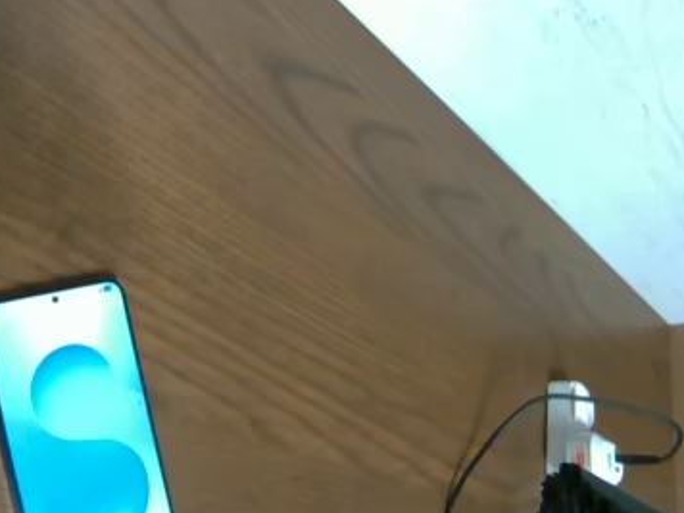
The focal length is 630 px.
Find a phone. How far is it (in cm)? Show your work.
Position in the image: (52, 327)
Edge pixels: (5, 466), (154, 434)
Size in pixels = √((154 - 5)² + (466 - 434)²) = 152 px
Actual size ≈ 7.3 cm
Depth = focal length × actual size / size in pixels = 630 × 7.3 / 152 = 30.3 cm
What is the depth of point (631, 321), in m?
0.881
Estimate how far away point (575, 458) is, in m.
0.609
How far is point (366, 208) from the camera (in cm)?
48.8
